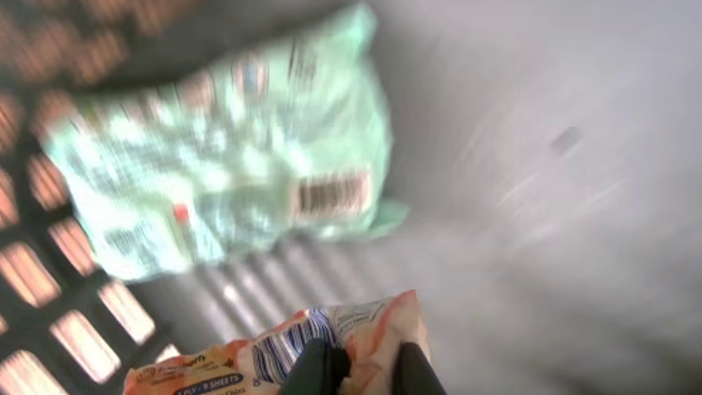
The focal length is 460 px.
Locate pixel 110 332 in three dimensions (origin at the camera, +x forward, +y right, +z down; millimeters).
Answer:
(173, -90, 50)

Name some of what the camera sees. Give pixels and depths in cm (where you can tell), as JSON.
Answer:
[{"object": "pale green packet", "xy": [231, 158], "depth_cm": 16.4}, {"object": "orange plastic snack packet", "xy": [210, 387]}]

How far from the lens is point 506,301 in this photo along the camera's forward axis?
0.193m

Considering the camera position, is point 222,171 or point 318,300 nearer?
point 222,171

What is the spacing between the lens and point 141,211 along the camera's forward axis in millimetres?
166

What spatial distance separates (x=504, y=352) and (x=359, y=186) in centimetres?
10.2

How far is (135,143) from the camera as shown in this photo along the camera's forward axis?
0.508 feet

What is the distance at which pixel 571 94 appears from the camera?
0.550ft

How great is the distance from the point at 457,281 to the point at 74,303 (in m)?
0.146

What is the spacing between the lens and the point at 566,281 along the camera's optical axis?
187 millimetres

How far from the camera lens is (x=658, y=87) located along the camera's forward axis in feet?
0.538

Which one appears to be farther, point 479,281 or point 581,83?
point 479,281

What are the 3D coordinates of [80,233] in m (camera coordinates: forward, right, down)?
(0.178, -0.103, 0.014)

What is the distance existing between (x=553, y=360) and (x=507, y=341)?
0.022 m

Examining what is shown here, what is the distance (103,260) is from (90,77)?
0.064 metres

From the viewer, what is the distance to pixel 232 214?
6.56 inches

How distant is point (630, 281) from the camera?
18.4cm

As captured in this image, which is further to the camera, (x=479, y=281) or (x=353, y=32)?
(x=479, y=281)
